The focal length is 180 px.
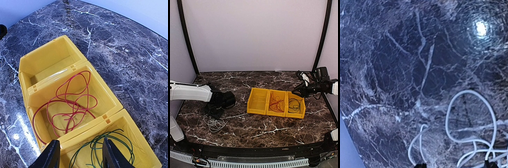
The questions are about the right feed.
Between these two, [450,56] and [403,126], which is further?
[403,126]

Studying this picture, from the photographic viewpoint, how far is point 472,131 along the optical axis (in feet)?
0.463

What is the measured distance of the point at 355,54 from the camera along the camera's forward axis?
0.224m

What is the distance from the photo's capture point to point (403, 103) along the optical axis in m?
0.187

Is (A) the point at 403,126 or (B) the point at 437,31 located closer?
(B) the point at 437,31

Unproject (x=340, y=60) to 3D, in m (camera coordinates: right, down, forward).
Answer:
(-0.133, -0.035, 0.261)

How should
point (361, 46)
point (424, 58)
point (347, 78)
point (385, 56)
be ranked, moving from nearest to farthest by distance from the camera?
point (424, 58) → point (385, 56) → point (361, 46) → point (347, 78)

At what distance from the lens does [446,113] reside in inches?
6.03

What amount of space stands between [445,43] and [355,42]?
13.7 cm

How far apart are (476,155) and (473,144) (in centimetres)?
1.2

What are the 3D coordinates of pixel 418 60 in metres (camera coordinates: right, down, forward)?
(-0.005, -0.021, 0.155)

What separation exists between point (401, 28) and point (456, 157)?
132mm

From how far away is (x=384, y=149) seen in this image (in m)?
0.251

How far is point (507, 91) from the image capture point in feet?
0.370

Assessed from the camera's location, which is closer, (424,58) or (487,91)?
(487,91)

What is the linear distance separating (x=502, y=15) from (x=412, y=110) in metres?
0.123

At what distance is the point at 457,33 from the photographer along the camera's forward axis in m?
0.124

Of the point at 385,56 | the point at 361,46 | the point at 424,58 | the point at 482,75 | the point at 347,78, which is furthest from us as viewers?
the point at 347,78

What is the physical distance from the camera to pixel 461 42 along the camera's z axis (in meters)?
0.124

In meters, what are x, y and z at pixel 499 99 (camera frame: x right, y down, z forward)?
(0.053, 0.012, 0.118)

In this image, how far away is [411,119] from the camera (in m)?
0.186

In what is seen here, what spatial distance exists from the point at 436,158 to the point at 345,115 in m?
0.208

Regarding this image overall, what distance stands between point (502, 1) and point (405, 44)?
0.306 ft
